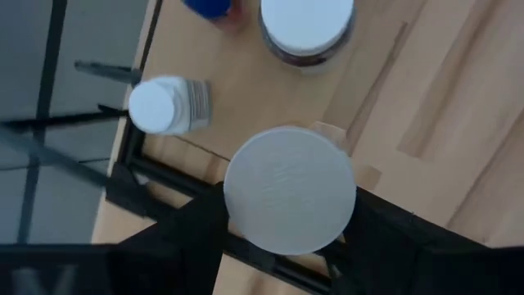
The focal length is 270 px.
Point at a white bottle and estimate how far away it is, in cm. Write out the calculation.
Location: (169, 102)
Endpoints: (169, 76), (169, 133)
Apparent span = 133 - 76 = 57 px
True span ≈ 4.6 cm
Depth = focal length × true span / apparent span = 270 × 4.6 / 57 = 21.8 cm
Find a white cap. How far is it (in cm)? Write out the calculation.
Location: (306, 23)
Endpoints: (266, 27), (345, 27)
Apparent span = 345 - 266 = 79 px
True span ≈ 4.3 cm
Depth = focal length × true span / apparent span = 270 × 4.3 / 79 = 14.7 cm
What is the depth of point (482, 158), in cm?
28.9
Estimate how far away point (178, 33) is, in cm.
26.9
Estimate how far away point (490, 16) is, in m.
0.261
